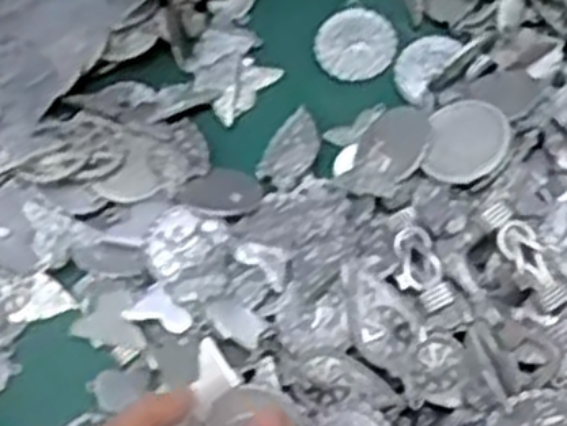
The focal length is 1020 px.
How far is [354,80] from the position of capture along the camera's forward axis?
0.483 meters

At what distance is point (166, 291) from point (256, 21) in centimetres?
15.5

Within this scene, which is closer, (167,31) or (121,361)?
(121,361)

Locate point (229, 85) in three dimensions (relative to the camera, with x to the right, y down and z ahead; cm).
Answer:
(-2.5, -6.0, 48.9)

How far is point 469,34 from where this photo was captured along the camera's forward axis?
48.0 centimetres

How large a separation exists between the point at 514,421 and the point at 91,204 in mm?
208

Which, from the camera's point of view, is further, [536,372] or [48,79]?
[48,79]

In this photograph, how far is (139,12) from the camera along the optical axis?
499 mm

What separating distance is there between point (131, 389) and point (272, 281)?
0.075m

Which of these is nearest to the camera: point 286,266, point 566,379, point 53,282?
point 566,379

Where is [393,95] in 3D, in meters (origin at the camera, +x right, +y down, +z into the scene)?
(0.051, -0.054, 0.475)

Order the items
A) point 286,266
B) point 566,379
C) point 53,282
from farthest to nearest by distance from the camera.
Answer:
point 53,282
point 286,266
point 566,379

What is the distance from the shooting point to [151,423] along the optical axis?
0.347 metres

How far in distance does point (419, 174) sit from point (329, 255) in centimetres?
5.4

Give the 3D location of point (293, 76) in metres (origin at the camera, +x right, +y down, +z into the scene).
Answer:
(0.005, -0.064, 0.489)

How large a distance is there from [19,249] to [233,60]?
0.133 m

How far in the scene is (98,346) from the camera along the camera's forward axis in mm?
439

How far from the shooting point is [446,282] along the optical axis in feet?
1.290

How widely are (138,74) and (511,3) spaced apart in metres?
0.181

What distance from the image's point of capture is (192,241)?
0.442 m

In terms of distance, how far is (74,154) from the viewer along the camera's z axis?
45.2 centimetres

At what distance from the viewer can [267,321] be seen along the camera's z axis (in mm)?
408
